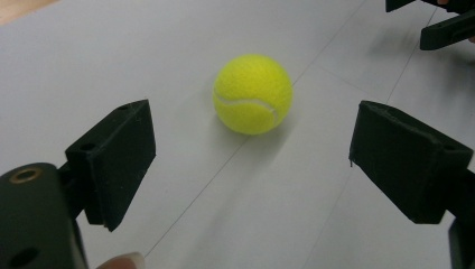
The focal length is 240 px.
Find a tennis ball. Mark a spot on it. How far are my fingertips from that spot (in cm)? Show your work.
Where the fingertips would meet: pixel (248, 124), depth ≈ 10.8 cm
Tennis ball: pixel (252, 84), depth ≈ 17.6 cm
Ahead = object depth − fingertip depth = 17.6 − 10.8 = 6.8 cm
Right of the fingertips ≈ 0.6 cm
Down from the fingertips ≈ -3.1 cm
Distance = √(ahead² + right² + down²) = √(6.8² + 0.6² + (-3.1)²) = 7.5 cm
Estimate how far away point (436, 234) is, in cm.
19.1
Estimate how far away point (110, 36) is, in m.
0.277
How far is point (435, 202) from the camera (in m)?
0.070
